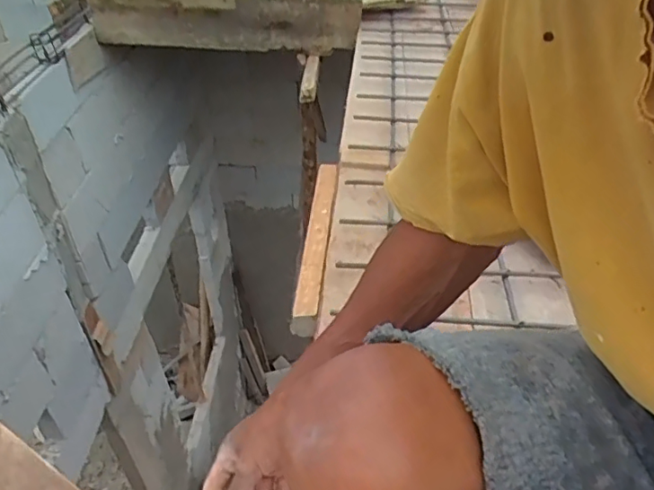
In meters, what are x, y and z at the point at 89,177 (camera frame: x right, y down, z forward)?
(-0.912, -0.260, 2.127)

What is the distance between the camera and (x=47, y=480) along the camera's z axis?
0.584 metres

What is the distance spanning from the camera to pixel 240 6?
1.916m

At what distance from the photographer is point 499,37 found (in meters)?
0.309

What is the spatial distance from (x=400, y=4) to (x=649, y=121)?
1.990 metres

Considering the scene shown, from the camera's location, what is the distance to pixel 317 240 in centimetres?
109.9

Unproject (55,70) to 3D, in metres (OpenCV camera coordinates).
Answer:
(-0.936, -0.601, 1.906)

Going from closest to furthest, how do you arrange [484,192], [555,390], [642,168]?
[642,168] < [555,390] < [484,192]

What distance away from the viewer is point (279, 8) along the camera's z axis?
202.9 cm

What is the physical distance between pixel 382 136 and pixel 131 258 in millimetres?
1625

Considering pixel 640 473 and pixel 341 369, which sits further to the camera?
pixel 640 473

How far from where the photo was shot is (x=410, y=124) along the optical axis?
1.414 m

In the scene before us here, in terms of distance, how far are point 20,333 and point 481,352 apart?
1.622 m

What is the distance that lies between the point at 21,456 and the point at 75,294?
150.9cm

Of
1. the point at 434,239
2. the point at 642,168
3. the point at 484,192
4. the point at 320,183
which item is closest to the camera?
the point at 642,168

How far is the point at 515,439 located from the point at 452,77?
0.244 m

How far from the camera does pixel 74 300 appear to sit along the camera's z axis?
2.013 meters

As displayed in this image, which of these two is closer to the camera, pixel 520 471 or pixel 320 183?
pixel 520 471

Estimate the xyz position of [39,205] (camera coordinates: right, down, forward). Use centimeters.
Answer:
(-91.0, -12.6, 174.9)

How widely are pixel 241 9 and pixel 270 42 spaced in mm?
145

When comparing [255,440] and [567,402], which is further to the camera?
[255,440]

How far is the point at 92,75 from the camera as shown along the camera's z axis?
7.104ft

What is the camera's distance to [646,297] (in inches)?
12.48
